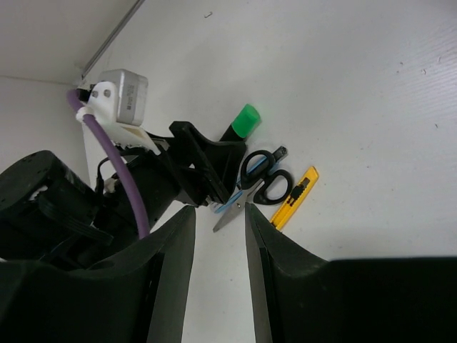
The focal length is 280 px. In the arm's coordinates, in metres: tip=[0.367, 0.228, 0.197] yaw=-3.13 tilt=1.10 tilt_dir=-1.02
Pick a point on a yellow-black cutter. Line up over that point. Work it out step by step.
Yellow-black cutter: pixel (294, 198)
Going straight down, the gripper lands at: (351, 191)
Offset right in the picture ≈ -0.057 m
Offset up in the picture ≈ -0.008 m
Picture right, in the arm's axes = (cos(yaw), sin(yaw)) = (cos(-3.13), sin(-3.13)) = (-1.000, -0.012)
Picture up, in the arm's axes = (-sin(yaw), cos(yaw)) = (0.012, -1.000)
Move = offset right × picture right + offset up × picture up = -0.057 × (-1.000, -0.012) + (-0.008) × (0.012, -1.000) = (0.057, 0.009) m
Goal = tip + move = (0.367, 0.228) + (0.057, 0.009) = (0.424, 0.237) m
Length of the move = √(0.057² + 0.009²) = 0.058 m
Lined up before moving (within 0.02 m)? 0.058 ≥ 0.02, so no
